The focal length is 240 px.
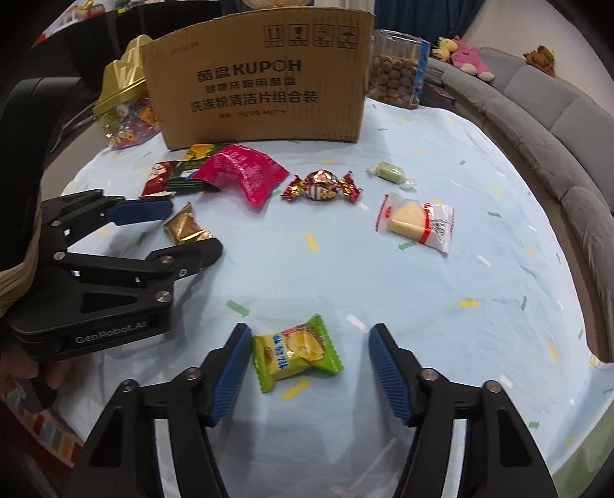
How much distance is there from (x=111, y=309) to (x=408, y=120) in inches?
15.49

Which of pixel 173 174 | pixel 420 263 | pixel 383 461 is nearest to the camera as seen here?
pixel 383 461

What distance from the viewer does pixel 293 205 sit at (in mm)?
177

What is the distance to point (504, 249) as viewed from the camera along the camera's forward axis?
0.513 ft

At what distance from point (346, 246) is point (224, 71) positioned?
20.4 centimetres

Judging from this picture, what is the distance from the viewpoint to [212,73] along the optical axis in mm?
159

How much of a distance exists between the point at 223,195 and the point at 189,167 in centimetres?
5.1

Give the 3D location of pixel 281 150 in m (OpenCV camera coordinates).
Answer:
(-0.030, -0.117, 0.223)

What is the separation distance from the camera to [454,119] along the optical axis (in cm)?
30.9

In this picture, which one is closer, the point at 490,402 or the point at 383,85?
the point at 490,402

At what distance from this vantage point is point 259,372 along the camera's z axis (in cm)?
10.9

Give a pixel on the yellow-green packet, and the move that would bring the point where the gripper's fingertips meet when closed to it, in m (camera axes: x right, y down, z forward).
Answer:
[296, 351], offset (-0.008, 0.004, -0.024)

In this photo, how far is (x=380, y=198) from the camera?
184 mm

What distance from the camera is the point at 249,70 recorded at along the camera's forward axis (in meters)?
0.161

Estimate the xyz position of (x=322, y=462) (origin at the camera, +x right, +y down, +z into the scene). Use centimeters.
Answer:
(0.6, 9.7, 8.5)

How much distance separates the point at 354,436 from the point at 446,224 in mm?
155

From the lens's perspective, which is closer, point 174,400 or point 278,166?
point 174,400

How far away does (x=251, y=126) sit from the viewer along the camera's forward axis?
218 millimetres
